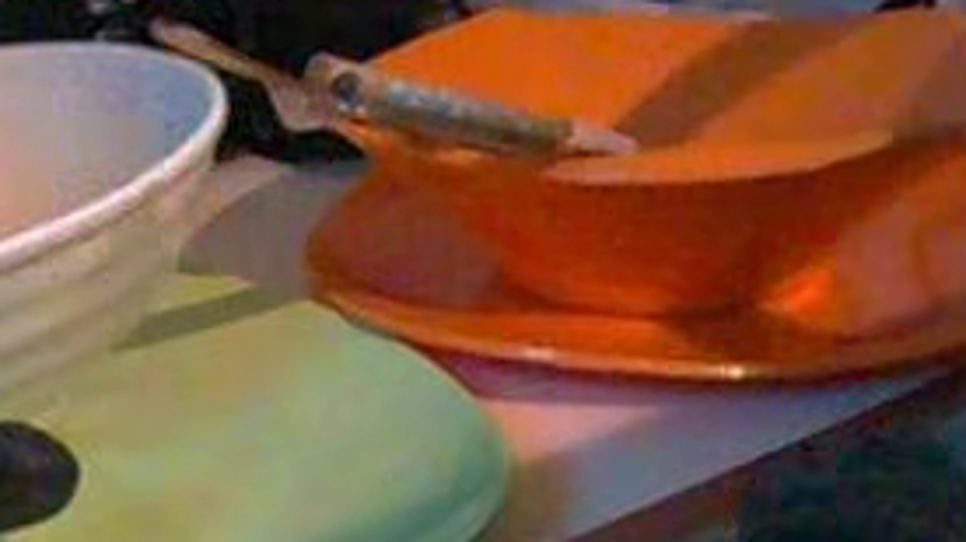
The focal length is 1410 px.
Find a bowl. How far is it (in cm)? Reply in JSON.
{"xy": [715, 82], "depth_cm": 46.0}
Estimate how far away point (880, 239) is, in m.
0.37
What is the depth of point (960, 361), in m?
0.35
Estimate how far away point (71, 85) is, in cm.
36.2
